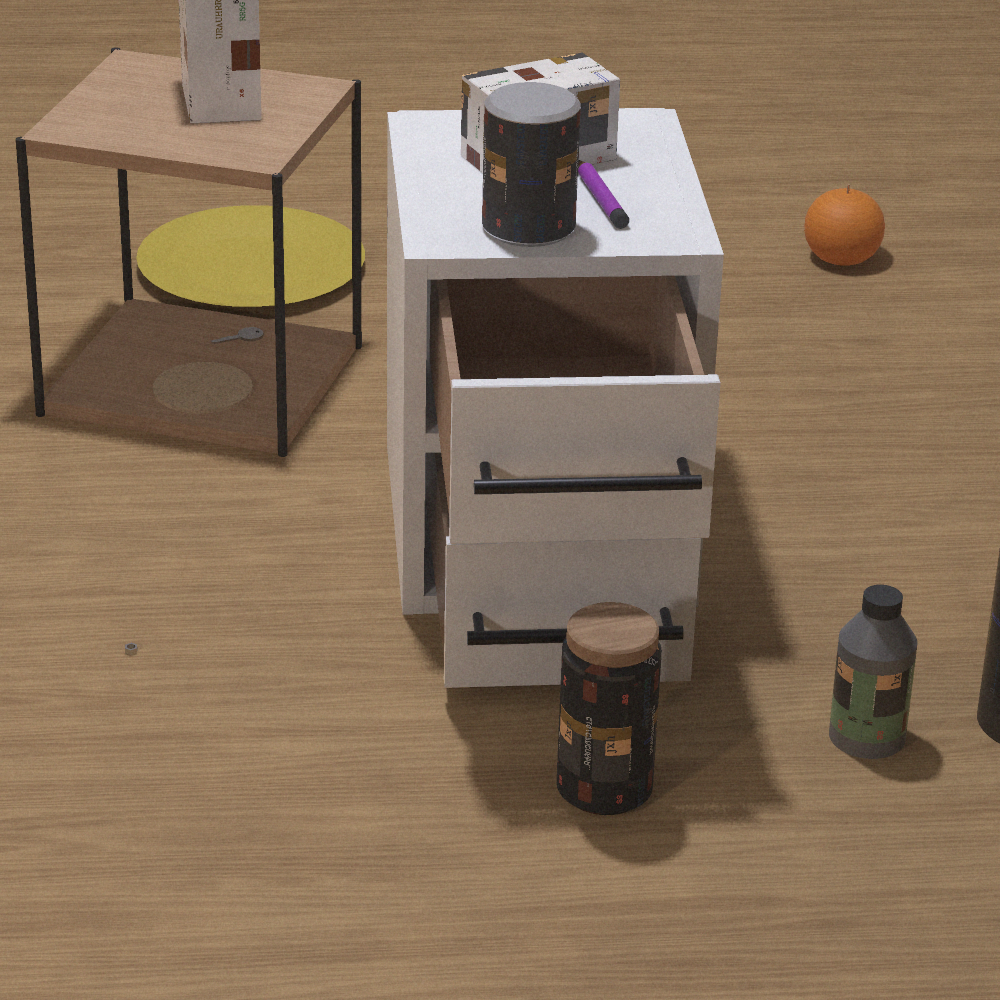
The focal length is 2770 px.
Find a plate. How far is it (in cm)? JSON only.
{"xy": [243, 256], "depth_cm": 285.8}
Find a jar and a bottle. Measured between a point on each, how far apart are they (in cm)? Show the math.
Jar: pixel (608, 708), depth ≈ 202.3 cm
Bottle: pixel (873, 678), depth ≈ 211.0 cm
Gap across the image ≈ 20.6 cm
Depth gap = 211.0 - 202.3 = 8.7 cm
Straight-line distance = √(gap across the image² + depth gap²) = √(20.6² + 8.7²) = 22.4 cm
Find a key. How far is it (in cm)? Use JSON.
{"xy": [243, 335], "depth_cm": 268.1}
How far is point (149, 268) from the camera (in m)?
2.807
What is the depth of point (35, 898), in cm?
198.3
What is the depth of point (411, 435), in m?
2.217
